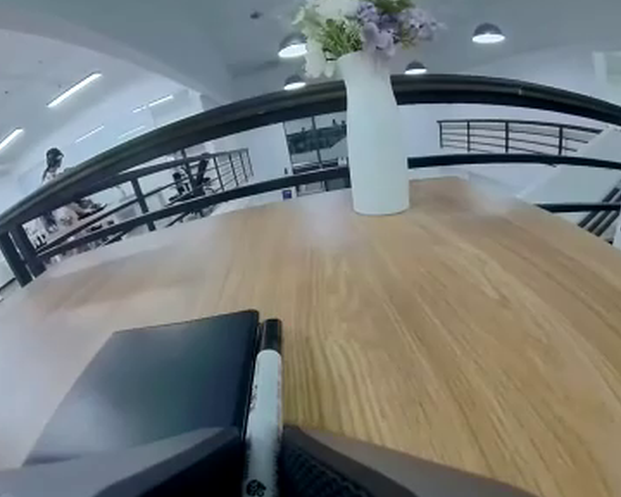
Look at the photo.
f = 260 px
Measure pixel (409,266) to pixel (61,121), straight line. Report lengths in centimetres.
around 615.1 centimetres
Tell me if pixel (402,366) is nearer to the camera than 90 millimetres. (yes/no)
no
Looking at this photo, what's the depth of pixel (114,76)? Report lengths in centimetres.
around 344.9 centimetres
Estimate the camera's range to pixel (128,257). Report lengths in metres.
around 0.460 metres
